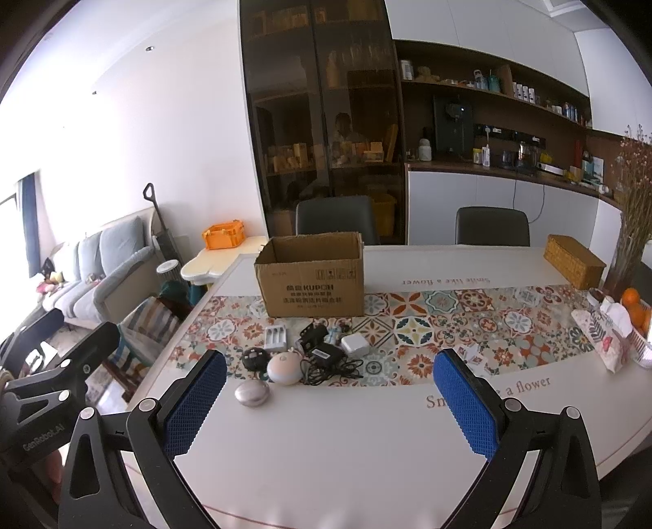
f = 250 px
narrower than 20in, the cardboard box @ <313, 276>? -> yes
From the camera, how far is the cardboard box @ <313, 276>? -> 20.1in
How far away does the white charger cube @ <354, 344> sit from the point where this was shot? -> 18.2in
